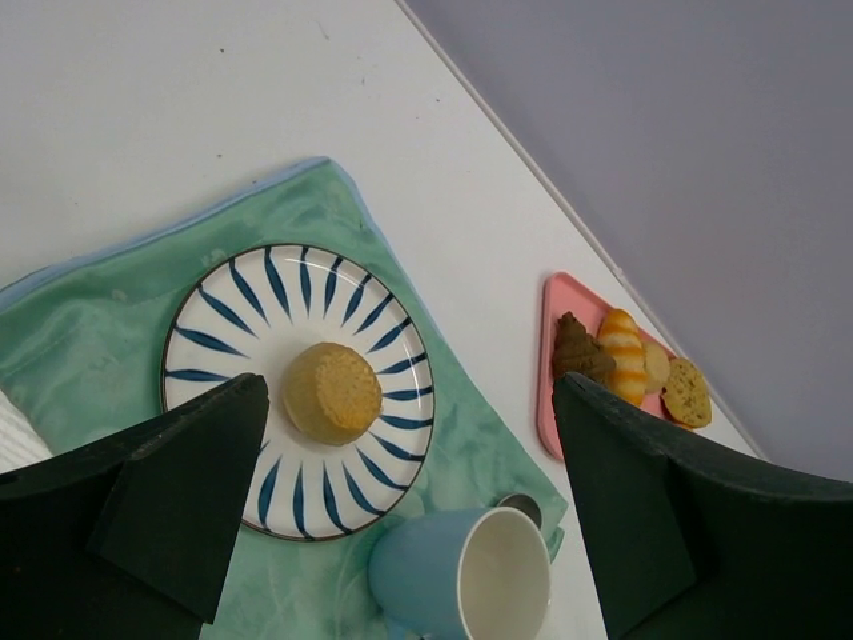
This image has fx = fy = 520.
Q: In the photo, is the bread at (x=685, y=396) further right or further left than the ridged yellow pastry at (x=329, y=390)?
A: right
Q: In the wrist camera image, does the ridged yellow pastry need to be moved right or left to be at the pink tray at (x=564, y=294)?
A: right
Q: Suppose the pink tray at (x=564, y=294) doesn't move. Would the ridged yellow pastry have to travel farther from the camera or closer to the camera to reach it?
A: farther
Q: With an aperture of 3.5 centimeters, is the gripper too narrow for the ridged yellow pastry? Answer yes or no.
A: yes
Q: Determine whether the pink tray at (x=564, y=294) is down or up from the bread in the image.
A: up
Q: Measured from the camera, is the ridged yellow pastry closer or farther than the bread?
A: closer
